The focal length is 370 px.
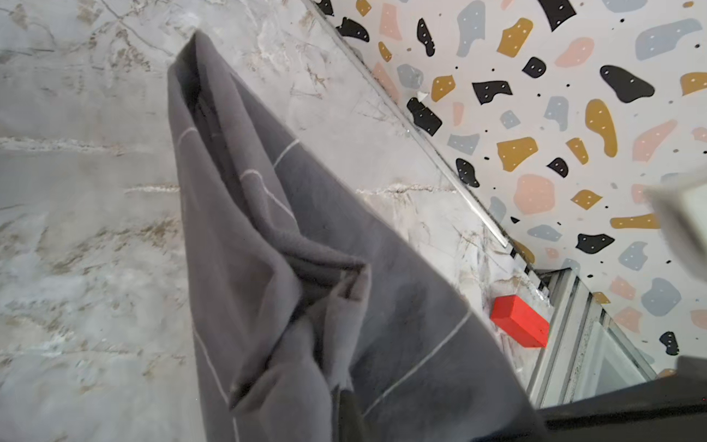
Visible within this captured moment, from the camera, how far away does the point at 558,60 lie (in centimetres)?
40.1

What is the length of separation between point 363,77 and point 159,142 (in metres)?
0.248

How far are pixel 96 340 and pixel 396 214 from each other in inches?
11.54

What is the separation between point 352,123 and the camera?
0.413 meters

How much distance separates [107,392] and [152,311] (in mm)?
54

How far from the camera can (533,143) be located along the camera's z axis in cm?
47.0

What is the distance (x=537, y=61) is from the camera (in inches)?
16.18

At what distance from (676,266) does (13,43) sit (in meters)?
0.705

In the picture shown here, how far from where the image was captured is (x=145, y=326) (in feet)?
0.867

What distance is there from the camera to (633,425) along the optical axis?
0.136 m

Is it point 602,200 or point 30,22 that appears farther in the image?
point 602,200

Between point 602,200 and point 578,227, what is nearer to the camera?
point 602,200

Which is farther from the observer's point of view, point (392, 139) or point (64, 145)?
point (392, 139)

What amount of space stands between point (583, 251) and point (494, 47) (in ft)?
0.932

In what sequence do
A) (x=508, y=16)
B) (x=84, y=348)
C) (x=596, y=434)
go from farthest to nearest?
(x=508, y=16) → (x=84, y=348) → (x=596, y=434)

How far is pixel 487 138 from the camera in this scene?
0.493 m

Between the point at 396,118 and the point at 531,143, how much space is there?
169mm

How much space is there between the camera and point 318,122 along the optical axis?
1.279ft

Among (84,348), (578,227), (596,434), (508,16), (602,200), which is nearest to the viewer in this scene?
(596,434)

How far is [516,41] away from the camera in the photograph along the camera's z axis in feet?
1.338

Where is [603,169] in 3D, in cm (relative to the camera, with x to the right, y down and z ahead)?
(28.7, -5.7, 44.7)

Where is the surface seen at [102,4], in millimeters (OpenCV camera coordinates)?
(-227, -183, 301)

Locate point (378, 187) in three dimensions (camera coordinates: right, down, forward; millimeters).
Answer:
(26, -35, 409)
